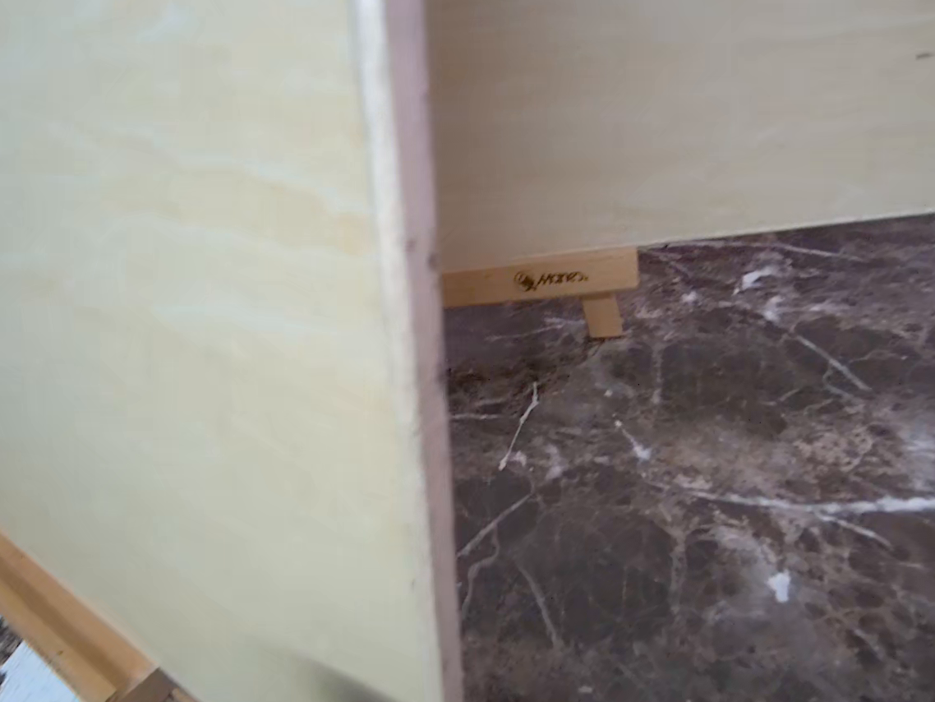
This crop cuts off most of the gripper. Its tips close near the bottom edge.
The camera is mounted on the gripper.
Q: offset fingertips→the board at x=66, y=119, gripper frame, all three axes
Measure in cm.
A: 6.9 to the left, then 8.3 up, then 3.5 forward
